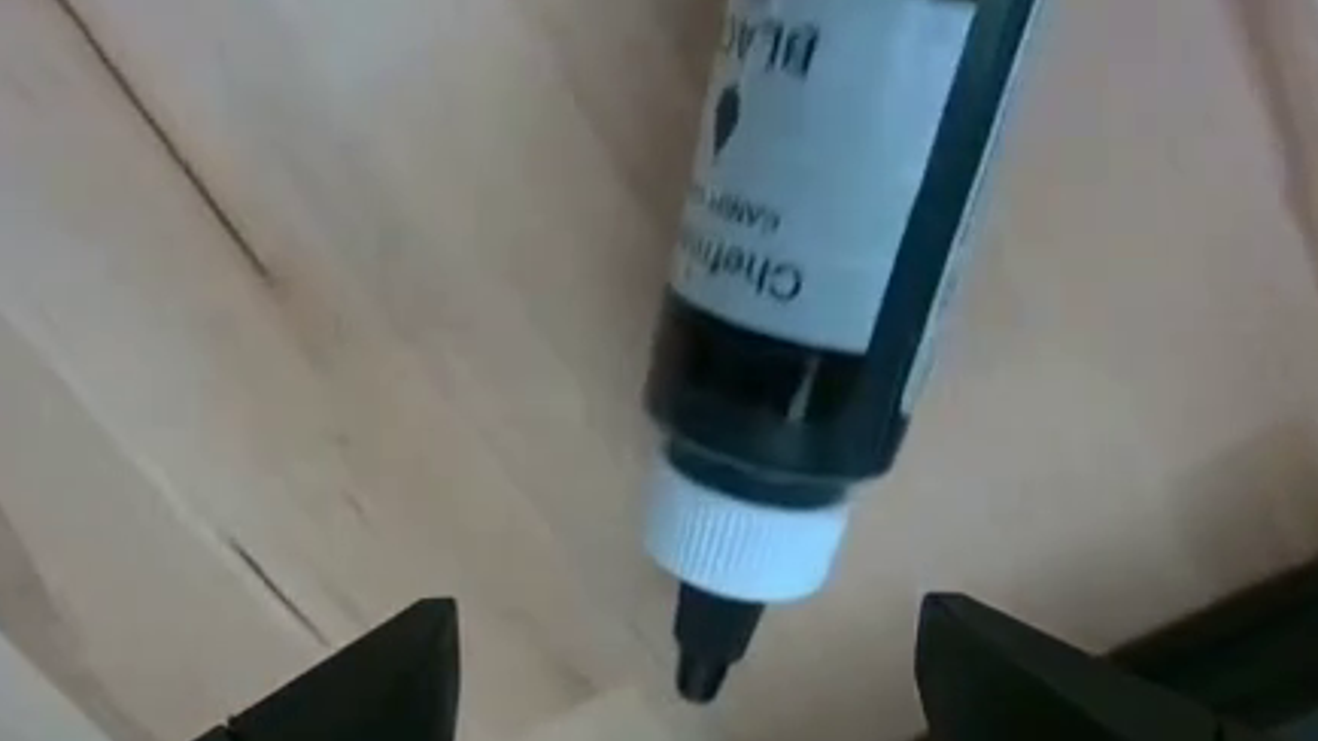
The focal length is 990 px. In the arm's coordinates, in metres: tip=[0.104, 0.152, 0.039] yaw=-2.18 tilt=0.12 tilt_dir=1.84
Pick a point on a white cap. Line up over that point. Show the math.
White cap: pixel (754, 551)
Spot straight below the gripper: (710, 556)
Gap right in the image ≈ 0.005 m
Gap up in the image ≈ 0.001 m
Image right, in the arm's axes = (cos(yaw), sin(yaw)) = (cos(-2.18), sin(-2.18)) = (-0.572, -0.820)
Image up, in the arm's axes = (-sin(yaw), cos(yaw)) = (0.820, -0.572)
Move = gap right * image right + gap up * image up = 0.005 * (-0.572, -0.820) + 0.001 * (0.820, -0.572) = (-0.002, -0.005) m
Target = tip + move = (0.104, 0.152) + (-0.002, -0.005) = (0.102, 0.147) m
Length of the move = sqrt((-0.002)^2 + (-0.005)^2) = 0.005 m
Lined up already (within 0.02 m)? 0.005 < 0.02, so yes
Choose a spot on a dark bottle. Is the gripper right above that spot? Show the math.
Dark bottle: pixel (860, 77)
Spot straight below the gripper: (710, 556)
Gap right in the image ≈ 0.012 m
Gap up in the image ≈ 0.057 m
Image right, in the arm's axes = (cos(yaw), sin(yaw)) = (cos(-2.18), sin(-2.18)) = (-0.572, -0.820)
Image up, in the arm's axes = (-sin(yaw), cos(yaw)) = (0.820, -0.572)
Move = gap right * image right + gap up * image up = 0.012 * (-0.572, -0.820) + 0.057 * (0.820, -0.572) = (0.040, -0.042) m
Target = tip + move = (0.104, 0.152) + (0.040, -0.042) = (0.144, 0.110) m
Length of the move = sqrt(0.040^2 + (-0.042)^2) = 0.058 m
Lined up (within 0.02 m)? 0.058 >= 0.02, so no
